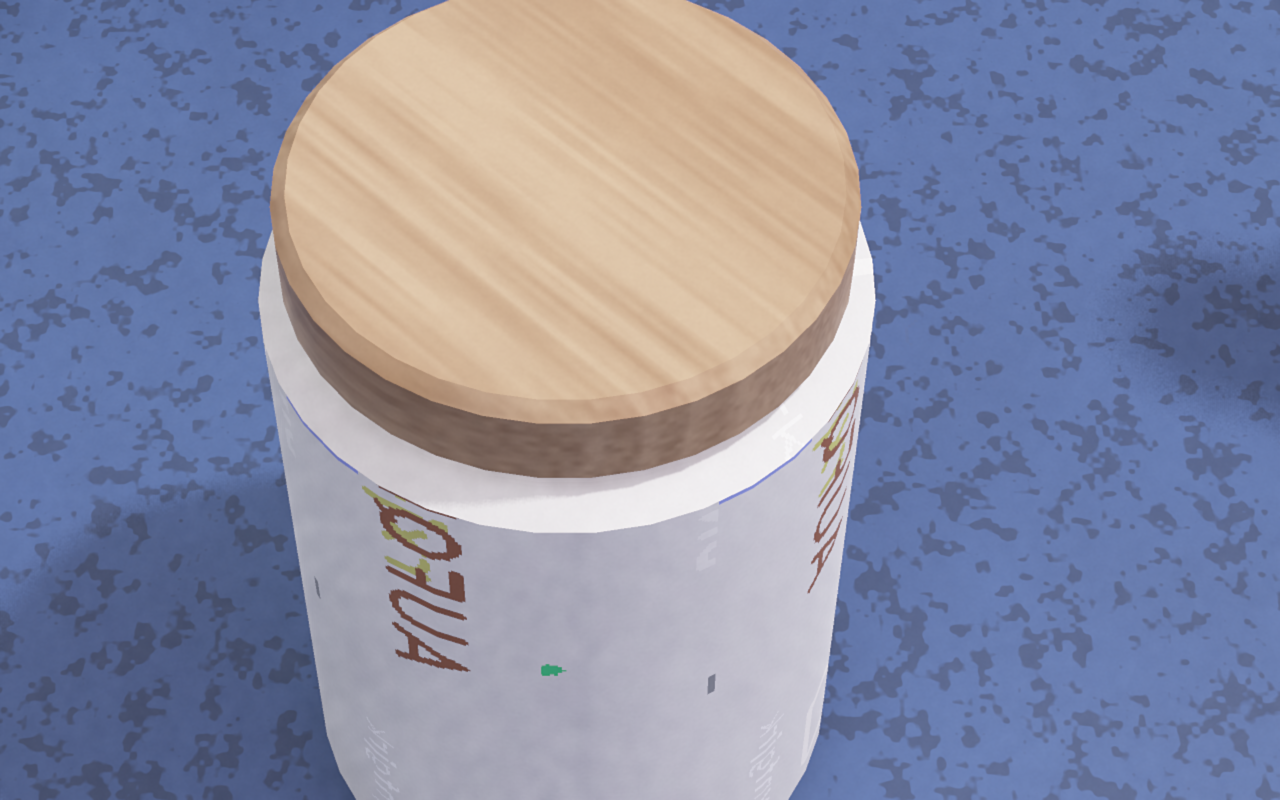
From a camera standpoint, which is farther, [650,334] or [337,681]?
[337,681]

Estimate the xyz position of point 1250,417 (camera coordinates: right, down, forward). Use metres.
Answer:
(0.108, 0.003, 0.470)

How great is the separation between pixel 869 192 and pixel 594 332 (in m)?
0.192

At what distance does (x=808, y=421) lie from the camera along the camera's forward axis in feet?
1.094

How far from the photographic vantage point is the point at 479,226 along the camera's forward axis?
328mm

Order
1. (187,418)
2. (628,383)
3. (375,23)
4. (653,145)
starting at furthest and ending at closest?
1. (375,23)
2. (187,418)
3. (653,145)
4. (628,383)

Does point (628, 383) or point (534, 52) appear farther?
point (534, 52)

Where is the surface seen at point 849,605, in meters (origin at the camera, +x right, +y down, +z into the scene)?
(0.035, 0.034, 0.445)

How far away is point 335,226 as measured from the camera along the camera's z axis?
328 millimetres

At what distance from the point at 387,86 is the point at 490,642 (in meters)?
0.073

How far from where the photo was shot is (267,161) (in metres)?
0.504

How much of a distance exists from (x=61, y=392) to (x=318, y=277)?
6.34 inches

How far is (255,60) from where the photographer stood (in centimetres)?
52.0

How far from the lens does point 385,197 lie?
33.1 centimetres

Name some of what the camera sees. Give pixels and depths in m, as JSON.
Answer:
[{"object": "jar", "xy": [568, 400], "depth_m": 0.312}]

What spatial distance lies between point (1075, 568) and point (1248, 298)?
71 millimetres

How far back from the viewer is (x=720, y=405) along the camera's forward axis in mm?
318

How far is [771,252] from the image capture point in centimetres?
32.6
